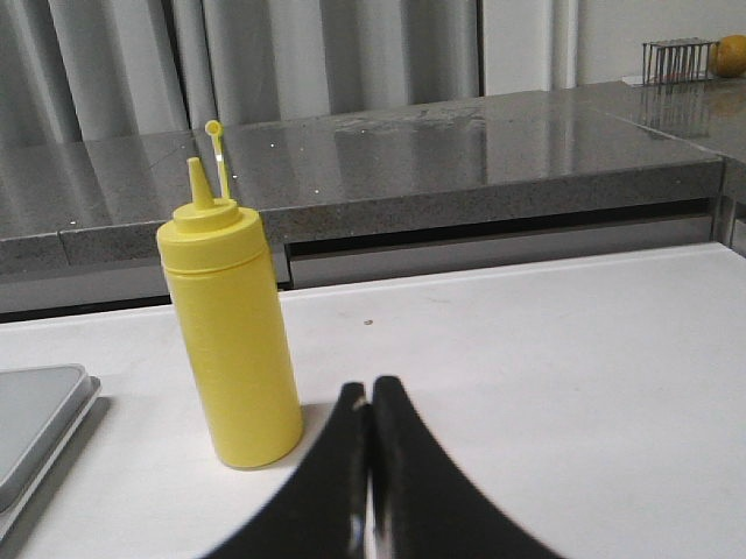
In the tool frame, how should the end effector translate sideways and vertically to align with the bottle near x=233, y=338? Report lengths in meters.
The in-plane displacement from the gripper axis to the bottle near x=233, y=338 amounts to 0.084 m to the left and 0.087 m down.

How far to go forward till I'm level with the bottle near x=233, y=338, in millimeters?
Approximately 202 mm.

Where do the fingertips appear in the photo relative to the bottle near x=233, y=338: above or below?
The fingertips appear below the bottle near x=233, y=338 in the photo.

